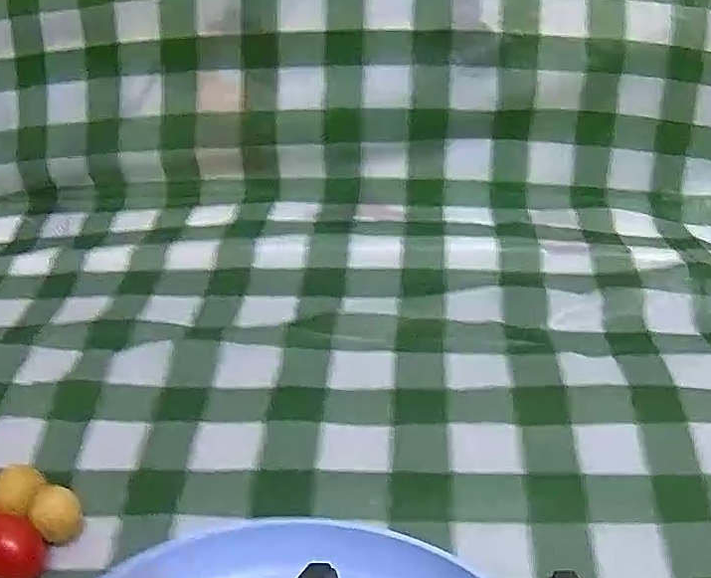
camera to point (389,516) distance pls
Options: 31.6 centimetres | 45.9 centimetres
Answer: 31.6 centimetres
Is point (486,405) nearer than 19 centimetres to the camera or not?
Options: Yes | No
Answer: No
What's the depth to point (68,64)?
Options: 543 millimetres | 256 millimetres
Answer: 543 millimetres
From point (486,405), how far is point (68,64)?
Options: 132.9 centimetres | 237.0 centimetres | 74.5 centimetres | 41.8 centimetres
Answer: 41.8 centimetres
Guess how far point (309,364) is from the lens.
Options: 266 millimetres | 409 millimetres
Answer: 409 millimetres
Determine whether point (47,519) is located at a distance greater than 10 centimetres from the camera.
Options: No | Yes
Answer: Yes
